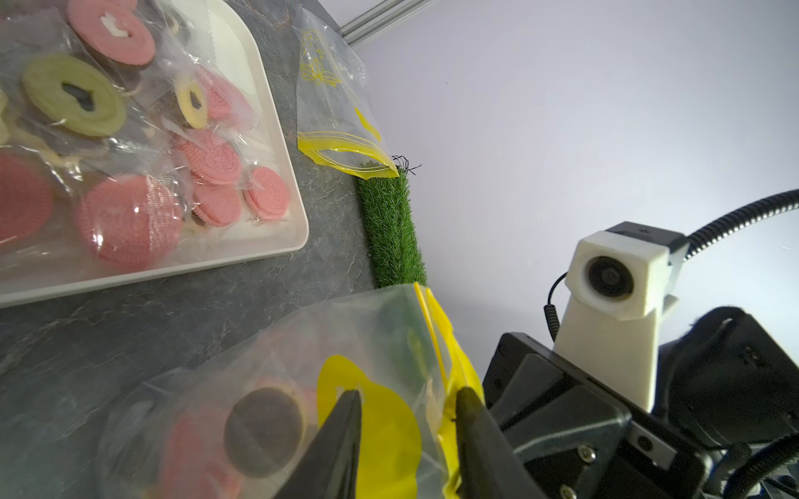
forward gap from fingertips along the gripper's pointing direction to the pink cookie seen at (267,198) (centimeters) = 18.5
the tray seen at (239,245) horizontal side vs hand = left
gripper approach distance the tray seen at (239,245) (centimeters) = 13.9
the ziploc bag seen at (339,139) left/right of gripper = left
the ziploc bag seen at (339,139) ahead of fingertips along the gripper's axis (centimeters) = 32.2
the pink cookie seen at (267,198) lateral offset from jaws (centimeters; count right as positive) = -12.3
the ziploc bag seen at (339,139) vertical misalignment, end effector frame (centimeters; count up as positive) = 3.9
